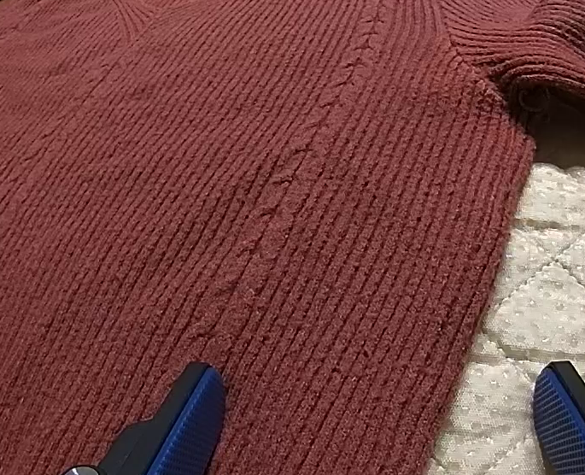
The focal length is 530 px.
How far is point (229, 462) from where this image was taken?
108 mm

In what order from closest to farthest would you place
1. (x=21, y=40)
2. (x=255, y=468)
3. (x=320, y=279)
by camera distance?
(x=255, y=468) < (x=320, y=279) < (x=21, y=40)

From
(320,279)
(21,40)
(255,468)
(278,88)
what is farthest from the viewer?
(21,40)

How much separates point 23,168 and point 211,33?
0.330 ft

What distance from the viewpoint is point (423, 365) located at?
114mm

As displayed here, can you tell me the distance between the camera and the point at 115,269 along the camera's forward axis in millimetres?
147

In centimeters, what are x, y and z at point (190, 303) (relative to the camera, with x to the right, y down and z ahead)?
(-2.7, 1.7, 13.5)

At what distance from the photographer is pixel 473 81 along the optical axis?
160mm

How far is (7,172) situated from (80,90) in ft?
0.172

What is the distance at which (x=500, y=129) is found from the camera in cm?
15.4

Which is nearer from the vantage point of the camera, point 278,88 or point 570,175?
point 570,175

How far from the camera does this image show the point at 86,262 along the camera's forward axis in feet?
0.496

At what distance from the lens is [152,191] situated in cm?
16.4

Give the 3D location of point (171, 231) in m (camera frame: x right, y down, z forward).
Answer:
(-0.036, -0.002, 0.151)

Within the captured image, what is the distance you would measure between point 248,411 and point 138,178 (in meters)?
0.090

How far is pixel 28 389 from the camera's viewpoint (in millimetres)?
128

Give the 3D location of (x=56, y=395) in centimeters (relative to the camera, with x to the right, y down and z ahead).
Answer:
(-6.4, 4.1, 12.5)

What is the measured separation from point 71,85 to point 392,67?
0.478 feet

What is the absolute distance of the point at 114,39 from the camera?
0.794 feet

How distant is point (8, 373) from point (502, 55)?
182 mm

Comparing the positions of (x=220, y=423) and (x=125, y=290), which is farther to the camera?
(x=125, y=290)

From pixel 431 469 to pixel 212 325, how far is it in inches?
2.50

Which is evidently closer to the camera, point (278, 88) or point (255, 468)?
point (255, 468)
